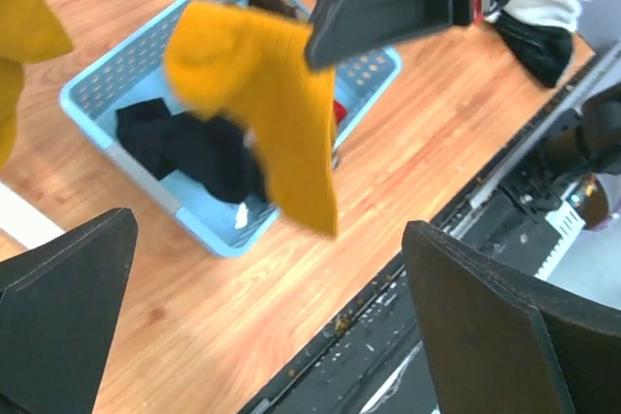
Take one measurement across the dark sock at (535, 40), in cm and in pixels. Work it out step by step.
Real span ≈ 6.3 cm
Opposite edges: (518, 60), (549, 26)
Span in pixels = √((549 - 518)² + (60 - 26)²) = 46 px
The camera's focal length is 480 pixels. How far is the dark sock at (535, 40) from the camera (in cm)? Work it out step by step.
Distance = focal length · real span / span in pixels = 480 · 6.3 / 46 = 65.7 cm
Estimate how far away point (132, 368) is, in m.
0.42
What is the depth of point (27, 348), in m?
0.09
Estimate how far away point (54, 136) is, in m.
0.47
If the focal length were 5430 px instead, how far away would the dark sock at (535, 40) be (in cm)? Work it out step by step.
Distance = focal length · real span / span in pixels = 5430 · 6.3 / 46 = 743.7 cm
